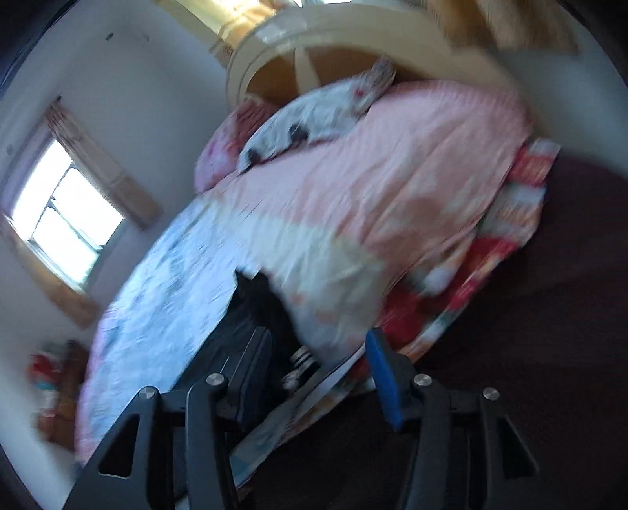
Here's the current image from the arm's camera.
The distance from the camera to the spot at (x=334, y=106) comes out to 49.0cm.
Taking depth into account, the spot at (x=479, y=229) and the spot at (x=451, y=300) are 8.4cm apart.
Depth-wise, of the spot at (x=265, y=343) and the spot at (x=451, y=300), the nearer is the spot at (x=265, y=343).
In this photo, of the spot at (x=479, y=229) and the spot at (x=331, y=209), the more distant one is the spot at (x=331, y=209).
